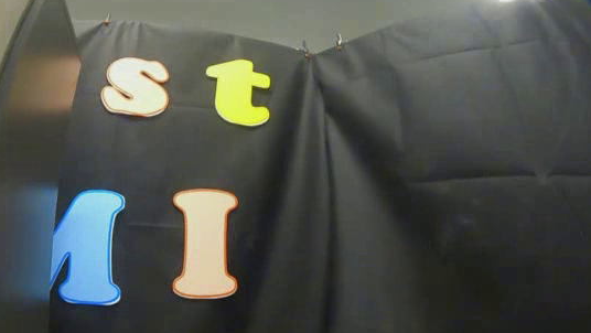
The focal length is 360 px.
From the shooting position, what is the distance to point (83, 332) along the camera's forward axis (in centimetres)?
57.1

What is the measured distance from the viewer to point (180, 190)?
2.640ft

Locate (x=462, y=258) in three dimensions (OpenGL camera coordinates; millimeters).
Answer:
(329, -160, -599)

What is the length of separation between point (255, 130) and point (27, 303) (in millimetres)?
742

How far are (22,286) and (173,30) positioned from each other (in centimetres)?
92.4

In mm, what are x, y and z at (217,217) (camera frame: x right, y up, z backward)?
(-187, -140, -822)

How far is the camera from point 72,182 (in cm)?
67.6

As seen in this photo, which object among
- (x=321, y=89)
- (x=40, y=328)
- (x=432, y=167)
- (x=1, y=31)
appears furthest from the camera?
(x=321, y=89)

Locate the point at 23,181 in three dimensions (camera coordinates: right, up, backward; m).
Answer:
(-0.342, 0.000, -0.356)

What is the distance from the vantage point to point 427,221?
674 millimetres

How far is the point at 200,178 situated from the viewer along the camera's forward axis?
2.755 ft

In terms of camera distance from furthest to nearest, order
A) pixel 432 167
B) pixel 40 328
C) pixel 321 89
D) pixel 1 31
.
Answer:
pixel 321 89 → pixel 432 167 → pixel 40 328 → pixel 1 31

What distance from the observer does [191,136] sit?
87.1 centimetres

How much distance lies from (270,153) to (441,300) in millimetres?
578

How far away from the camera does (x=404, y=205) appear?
0.719 m

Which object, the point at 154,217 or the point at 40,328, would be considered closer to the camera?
the point at 40,328

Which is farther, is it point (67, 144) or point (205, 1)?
point (205, 1)

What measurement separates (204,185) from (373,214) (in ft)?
1.331

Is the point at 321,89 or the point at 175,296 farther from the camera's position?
the point at 321,89

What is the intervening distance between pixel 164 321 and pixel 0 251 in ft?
1.653

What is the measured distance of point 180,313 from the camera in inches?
27.66

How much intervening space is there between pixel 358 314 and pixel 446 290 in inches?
8.12

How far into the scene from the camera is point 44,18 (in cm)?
36.0
